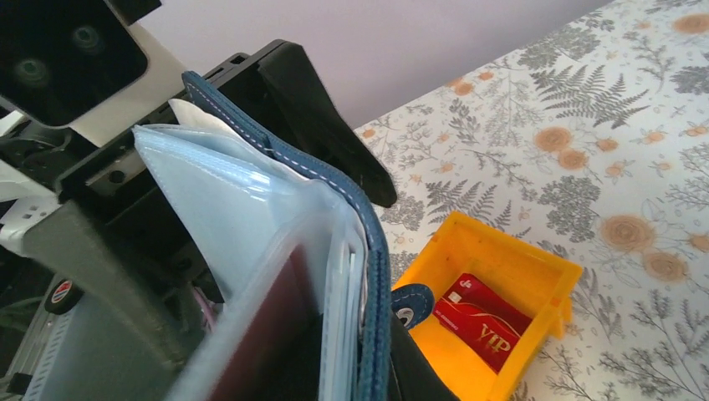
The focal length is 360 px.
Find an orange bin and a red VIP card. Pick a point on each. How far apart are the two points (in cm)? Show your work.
Orange bin: pixel (527, 275), depth ≈ 30.7 cm
Red VIP card: pixel (486, 322), depth ≈ 32.9 cm
Offset across the image ≈ 5.5 cm
Depth offset = 32.9 - 30.7 = 2.2 cm
Distance = √(offset across the image² + depth offset²) = √(5.5² + 2.2²) = 5.9 cm
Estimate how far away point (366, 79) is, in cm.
61.2
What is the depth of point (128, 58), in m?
0.128
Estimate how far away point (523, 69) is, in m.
0.532
